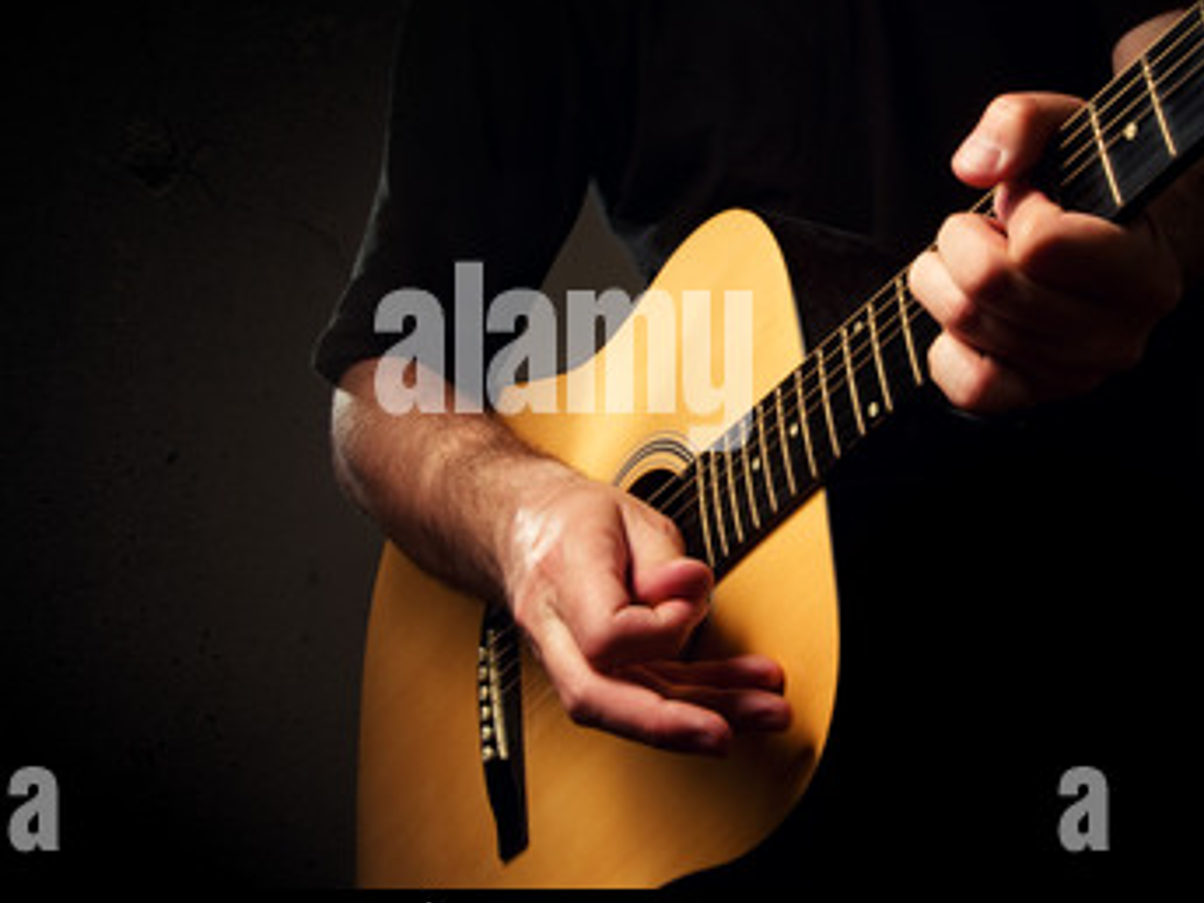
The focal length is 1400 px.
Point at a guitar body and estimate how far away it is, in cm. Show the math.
Location: (561, 757)
Opposite edges: (484, 883), (785, 267)
Size in the image = √((785 − 484)² + (883 − 267)²) = 686 px
Real size ≈ 37.7 cm
Depth = focal length × real size / size in the image = 1400 × 37.7 / 686 = 76.9 cm
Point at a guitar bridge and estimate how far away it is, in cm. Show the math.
Location: (502, 729)
Opposite edges: (495, 607), (509, 859)
Size in the image = √((509 − 495)² + (859 − 607)²) = 252 px
Real size ≈ 15.1 cm
Depth = focal length × real size / size in the image = 1400 × 15.1 / 252 = 83.9 cm
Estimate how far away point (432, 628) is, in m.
0.930
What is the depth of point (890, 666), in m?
0.621
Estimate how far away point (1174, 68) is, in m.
0.512
